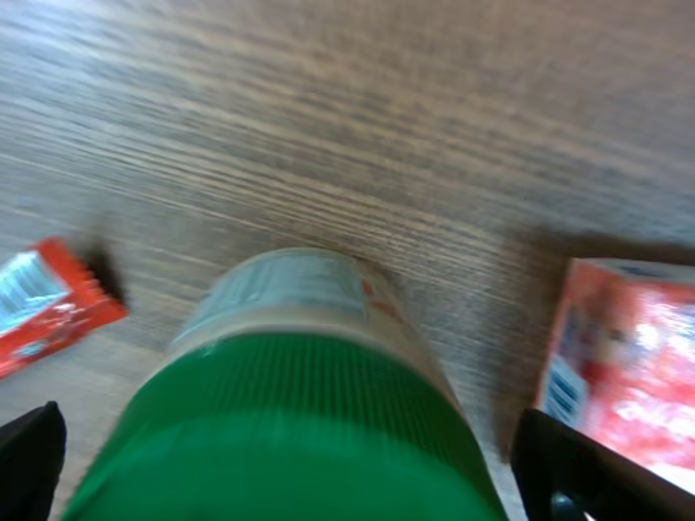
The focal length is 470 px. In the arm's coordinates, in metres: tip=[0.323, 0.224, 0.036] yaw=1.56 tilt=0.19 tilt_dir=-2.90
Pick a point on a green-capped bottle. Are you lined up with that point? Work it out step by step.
Green-capped bottle: at (293, 391)
Going straight down, the gripper lands at: (295, 337)
Error right in the picture ≈ 0.002 m
Error up in the picture ≈ 0.024 m, after correcting for the viewing angle (in raw pixels, the point is below the landing spot)
Picture right, in the arm's axes = (cos(yaw), sin(yaw)) = (cos(1.56), sin(1.56)) = (0.011, 1.000)
Picture up, in the arm's axes = (-sin(yaw), cos(yaw)) = (-1.000, 0.011)
Move = error right × picture right + error up × picture up = 0.002 × (0.011, 1.000) + 0.024 × (-1.000, 0.011) = (-0.024, 0.002) m
New position = tip + move = (0.323, 0.224) + (-0.024, 0.002) = (0.299, 0.226) m
Length of the move = √((-0.024)² + 0.002²) = 0.024 m
Lined up (within 0.02 m)? 0.024 ≥ 0.02, so no
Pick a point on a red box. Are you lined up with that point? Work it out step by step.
Red box: at (640, 361)
Going straight down, the gripper lands at: (295, 337)
Error right in the picture ≈ 0.079 m
Error up in the picture ≈ 0.009 m, after correcting for the viewing angle (in raw pixels, the point is below the landing spot)
Picture right, in the arm's axes = (cos(yaw), sin(yaw)) = (cos(1.56), sin(1.56)) = (0.011, 1.000)
Picture up, in the arm's axes = (-sin(yaw), cos(yaw)) = (-1.000, 0.011)
Move = error right × picture right + error up × picture up = 0.079 × (0.011, 1.000) + 0.009 × (-1.000, 0.011) = (-0.008, 0.079) m
New position = tip + move = (0.323, 0.224) + (-0.008, 0.079) = (0.315, 0.303) m
Length of the move = √((-0.008)² + 0.079²) = 0.079 m
Lined up (within 0.02 m)? 0.079 ≥ 0.02, so no
